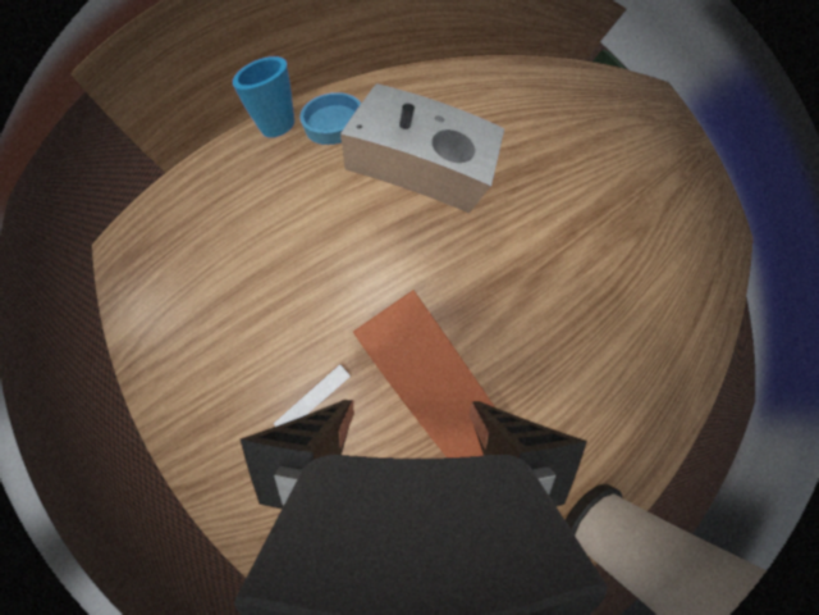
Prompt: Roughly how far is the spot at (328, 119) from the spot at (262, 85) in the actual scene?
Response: 0.086m

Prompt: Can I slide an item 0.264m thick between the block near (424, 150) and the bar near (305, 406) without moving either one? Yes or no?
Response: no

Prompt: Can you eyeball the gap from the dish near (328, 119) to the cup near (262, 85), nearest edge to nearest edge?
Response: 0.010m

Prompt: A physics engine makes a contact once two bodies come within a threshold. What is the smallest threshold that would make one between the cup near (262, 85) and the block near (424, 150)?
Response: 0.073m

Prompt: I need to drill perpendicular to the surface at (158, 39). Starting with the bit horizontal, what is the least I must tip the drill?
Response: 0 degrees

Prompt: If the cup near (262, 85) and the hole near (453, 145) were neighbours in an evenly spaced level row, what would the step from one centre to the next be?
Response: 0.181m

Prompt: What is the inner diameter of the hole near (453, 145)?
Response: 0.035m

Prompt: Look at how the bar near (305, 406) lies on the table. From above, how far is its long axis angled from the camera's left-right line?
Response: 42 degrees

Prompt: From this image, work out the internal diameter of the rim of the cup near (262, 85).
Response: 0.040m

